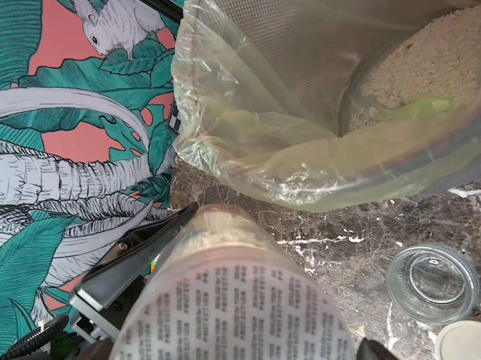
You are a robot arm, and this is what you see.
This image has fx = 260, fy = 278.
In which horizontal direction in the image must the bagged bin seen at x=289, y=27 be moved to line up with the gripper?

left

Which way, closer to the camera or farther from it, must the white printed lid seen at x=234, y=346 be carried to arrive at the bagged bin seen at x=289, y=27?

farther

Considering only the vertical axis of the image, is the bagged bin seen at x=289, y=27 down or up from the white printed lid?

up

